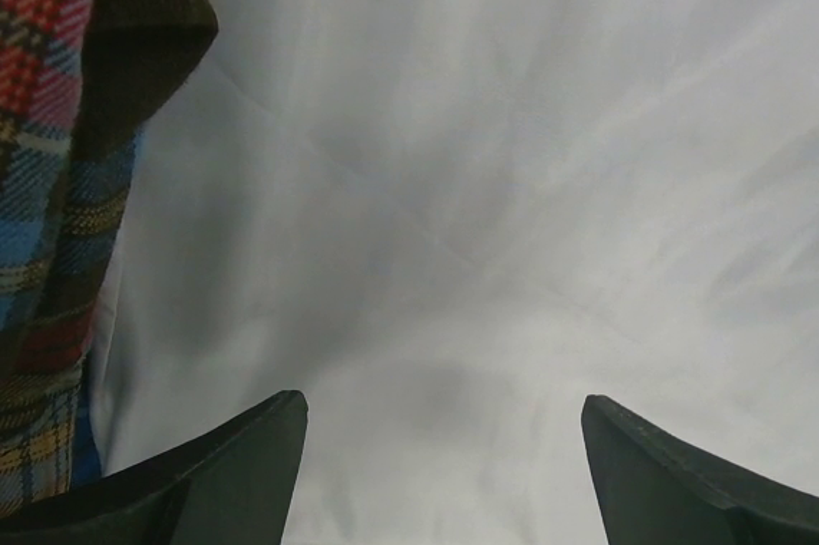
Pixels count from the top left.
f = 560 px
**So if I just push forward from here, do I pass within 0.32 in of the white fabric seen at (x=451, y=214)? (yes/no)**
No.

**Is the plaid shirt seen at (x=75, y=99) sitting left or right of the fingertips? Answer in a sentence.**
In this image, the plaid shirt seen at (x=75, y=99) sits on the gripper's left.

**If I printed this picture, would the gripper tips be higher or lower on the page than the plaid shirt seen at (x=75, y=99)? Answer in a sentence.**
In the picture, the gripper tips appear lower than the plaid shirt seen at (x=75, y=99).

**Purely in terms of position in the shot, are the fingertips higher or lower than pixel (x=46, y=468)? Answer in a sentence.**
In the shot, the fingertips appear higher than pixel (x=46, y=468).

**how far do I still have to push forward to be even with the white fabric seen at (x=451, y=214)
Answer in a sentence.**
Counting only the direction the gripper points, the white fabric seen at (x=451, y=214) is ahead of the jaw tips by 55 mm.

